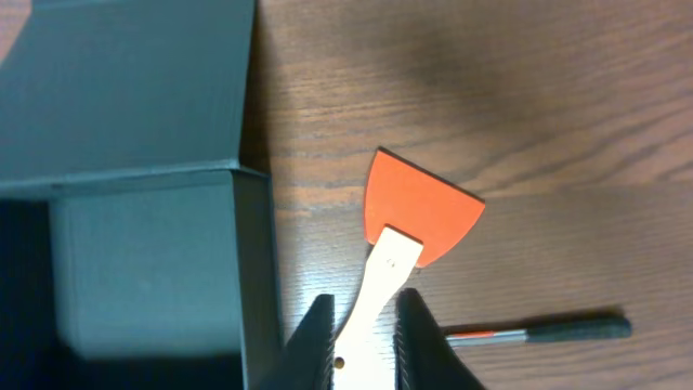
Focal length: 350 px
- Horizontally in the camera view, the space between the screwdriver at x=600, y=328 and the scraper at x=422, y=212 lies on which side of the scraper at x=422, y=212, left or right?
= right
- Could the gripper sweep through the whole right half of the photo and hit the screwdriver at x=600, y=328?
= yes
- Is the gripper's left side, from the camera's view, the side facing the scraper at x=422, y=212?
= no
